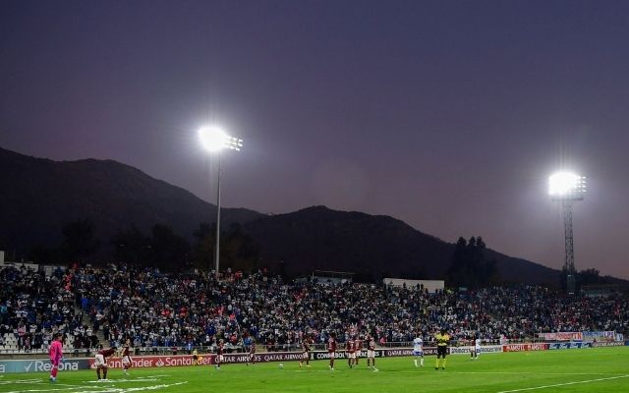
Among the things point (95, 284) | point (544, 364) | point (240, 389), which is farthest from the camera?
point (95, 284)

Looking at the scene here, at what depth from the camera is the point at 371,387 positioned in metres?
30.9

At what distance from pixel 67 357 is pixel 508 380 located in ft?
97.5

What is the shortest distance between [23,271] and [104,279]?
6.86 m

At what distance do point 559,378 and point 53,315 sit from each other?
118 ft

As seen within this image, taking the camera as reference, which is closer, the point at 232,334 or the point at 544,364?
the point at 544,364

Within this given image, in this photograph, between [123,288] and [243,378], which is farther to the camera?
[123,288]

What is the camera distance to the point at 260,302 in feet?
240

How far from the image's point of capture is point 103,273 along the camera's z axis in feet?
211

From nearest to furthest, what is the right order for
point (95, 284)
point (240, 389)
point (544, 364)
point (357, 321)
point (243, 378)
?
point (240, 389) < point (243, 378) < point (544, 364) < point (95, 284) < point (357, 321)

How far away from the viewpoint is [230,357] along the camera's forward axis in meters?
56.7

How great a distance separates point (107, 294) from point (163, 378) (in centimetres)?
2453

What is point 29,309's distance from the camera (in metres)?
52.4

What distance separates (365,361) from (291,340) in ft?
33.5

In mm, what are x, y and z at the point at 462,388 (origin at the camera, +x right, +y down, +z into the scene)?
(6115, 7943, 29922)

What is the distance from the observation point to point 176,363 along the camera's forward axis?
52625mm

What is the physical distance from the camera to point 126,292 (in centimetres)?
6200

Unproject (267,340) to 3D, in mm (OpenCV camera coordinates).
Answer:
(-4192, 12930, 65000)

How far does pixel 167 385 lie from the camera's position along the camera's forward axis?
32719 mm

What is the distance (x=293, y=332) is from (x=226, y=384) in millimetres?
34613

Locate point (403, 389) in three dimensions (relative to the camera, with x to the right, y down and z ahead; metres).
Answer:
(3.65, 7.92, 29.69)

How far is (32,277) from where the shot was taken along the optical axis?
188 ft

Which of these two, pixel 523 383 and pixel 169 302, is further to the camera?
pixel 169 302
